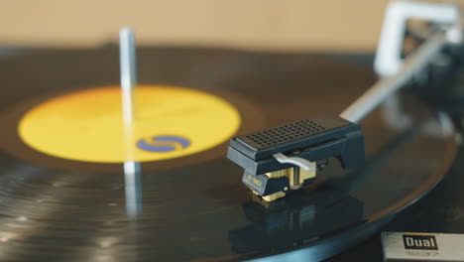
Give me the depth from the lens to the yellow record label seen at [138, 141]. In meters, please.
Roughly 0.454 meters.
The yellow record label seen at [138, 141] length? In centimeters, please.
Roughly 10.0 centimeters.
